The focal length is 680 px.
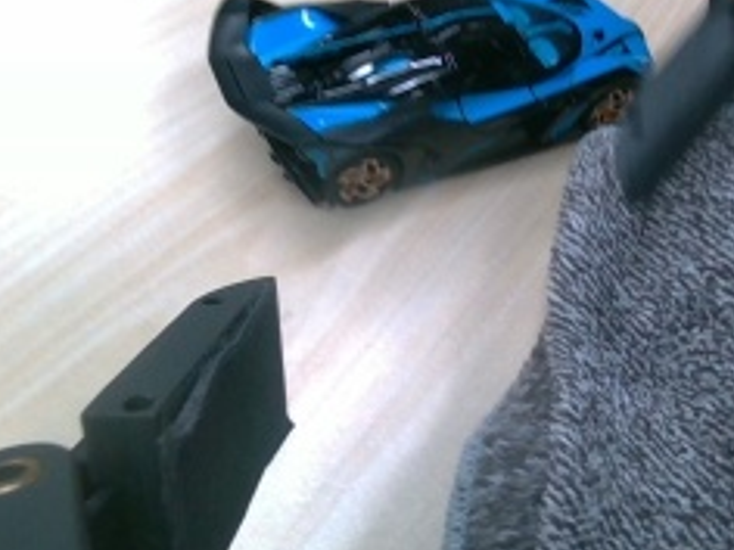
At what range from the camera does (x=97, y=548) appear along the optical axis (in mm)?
66

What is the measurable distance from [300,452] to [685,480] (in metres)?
0.089

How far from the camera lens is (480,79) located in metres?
0.201

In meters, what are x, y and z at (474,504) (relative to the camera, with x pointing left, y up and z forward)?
(-0.022, -0.047, 0.136)

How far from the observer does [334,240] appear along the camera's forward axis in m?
0.202

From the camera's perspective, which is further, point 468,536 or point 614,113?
point 614,113

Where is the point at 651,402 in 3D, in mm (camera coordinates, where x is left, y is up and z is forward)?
(-61, -27, 138)

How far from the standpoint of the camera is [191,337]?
84mm

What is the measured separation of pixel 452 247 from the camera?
201mm

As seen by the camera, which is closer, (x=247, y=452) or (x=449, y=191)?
(x=247, y=452)

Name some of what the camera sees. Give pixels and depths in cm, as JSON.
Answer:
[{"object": "blue toy car", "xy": [433, 66], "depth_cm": 19.9}, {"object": "grey cloth", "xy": [707, 417], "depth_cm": 13.4}]

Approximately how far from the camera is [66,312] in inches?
7.39

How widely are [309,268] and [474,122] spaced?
65 mm

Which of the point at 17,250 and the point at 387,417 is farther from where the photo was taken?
the point at 17,250

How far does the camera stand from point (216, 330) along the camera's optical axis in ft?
0.280

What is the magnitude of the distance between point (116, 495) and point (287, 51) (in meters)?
0.161

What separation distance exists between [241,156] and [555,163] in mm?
102

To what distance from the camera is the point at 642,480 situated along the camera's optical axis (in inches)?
4.91
